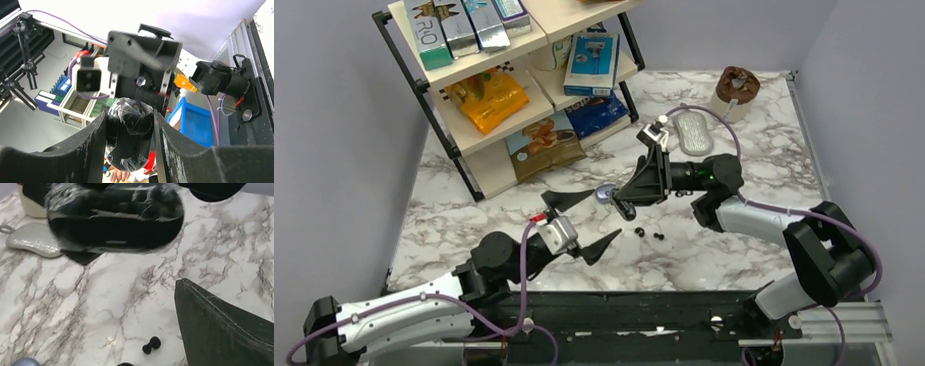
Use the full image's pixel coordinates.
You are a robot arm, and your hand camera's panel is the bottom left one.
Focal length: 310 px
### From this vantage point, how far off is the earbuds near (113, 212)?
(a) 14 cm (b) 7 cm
a

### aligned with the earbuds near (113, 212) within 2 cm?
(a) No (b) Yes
a

